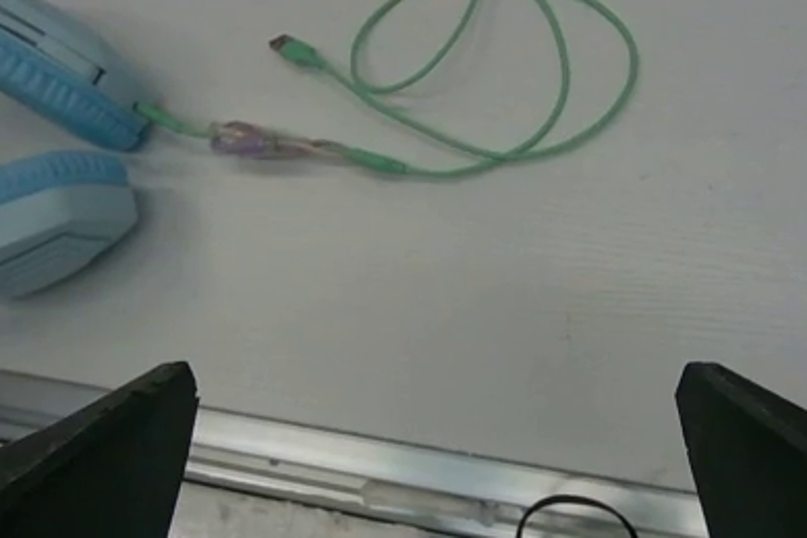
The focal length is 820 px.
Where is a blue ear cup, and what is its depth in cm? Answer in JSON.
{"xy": [7, 63], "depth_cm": 41.5}
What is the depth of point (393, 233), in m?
0.430
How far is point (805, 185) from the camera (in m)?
0.387
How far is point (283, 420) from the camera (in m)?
0.421
